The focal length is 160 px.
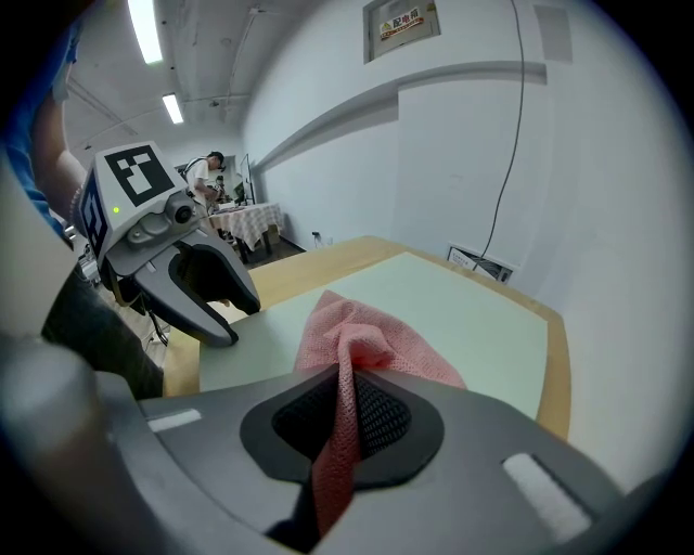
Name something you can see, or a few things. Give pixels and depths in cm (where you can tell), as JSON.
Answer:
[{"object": "pink cloth", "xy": [374, 332], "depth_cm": 11.4}, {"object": "person", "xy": [197, 176]}]

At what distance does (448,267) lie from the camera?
1.209 feet

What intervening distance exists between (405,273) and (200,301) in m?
0.24

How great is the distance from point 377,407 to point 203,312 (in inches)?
5.59

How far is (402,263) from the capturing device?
25.1 cm

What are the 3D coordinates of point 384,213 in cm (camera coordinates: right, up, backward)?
(25.3, 45.5, -101.1)

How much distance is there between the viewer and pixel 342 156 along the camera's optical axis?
3.595ft

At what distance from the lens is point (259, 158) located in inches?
88.02

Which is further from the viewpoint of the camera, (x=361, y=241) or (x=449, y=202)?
(x=449, y=202)

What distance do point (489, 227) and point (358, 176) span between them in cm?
90.6

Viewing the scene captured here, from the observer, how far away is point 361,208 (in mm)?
1156

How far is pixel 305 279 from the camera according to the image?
335 millimetres

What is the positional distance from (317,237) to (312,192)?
50.7cm

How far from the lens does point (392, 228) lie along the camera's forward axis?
2.974ft

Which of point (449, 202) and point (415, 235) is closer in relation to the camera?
point (449, 202)

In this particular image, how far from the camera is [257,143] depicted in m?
2.13

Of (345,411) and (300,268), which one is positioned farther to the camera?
(300,268)

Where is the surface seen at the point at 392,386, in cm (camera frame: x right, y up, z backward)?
(2.3, -5.2, -7.2)
